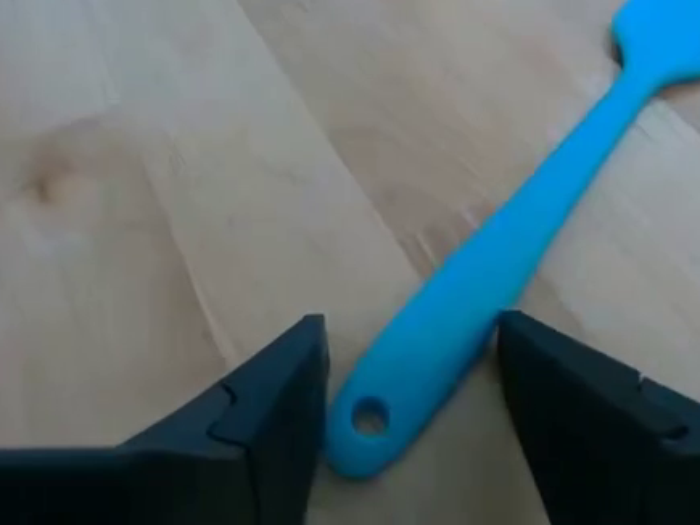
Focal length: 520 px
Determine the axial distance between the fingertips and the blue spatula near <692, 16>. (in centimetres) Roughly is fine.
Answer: approximately 4 cm
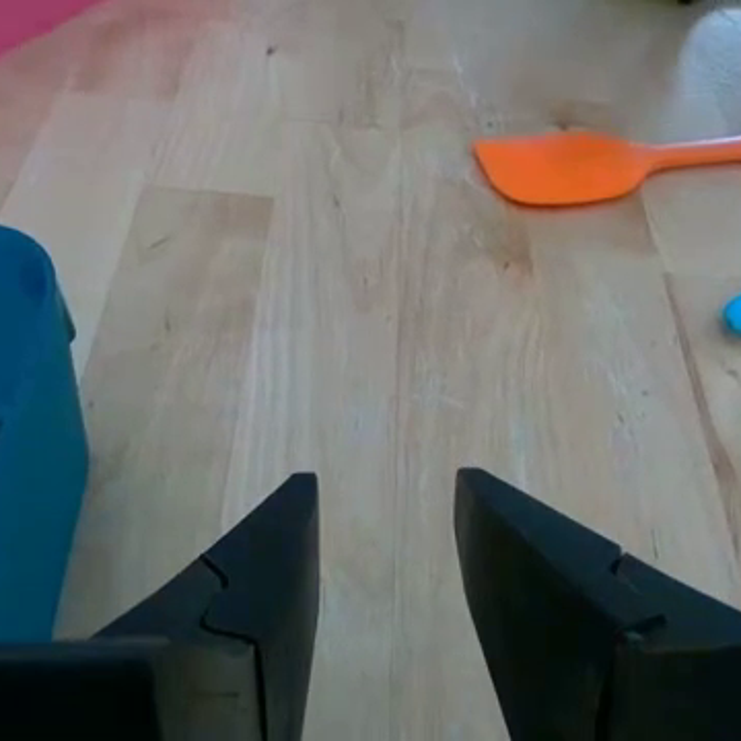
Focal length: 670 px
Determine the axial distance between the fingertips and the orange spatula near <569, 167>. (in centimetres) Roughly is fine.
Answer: approximately 17 cm
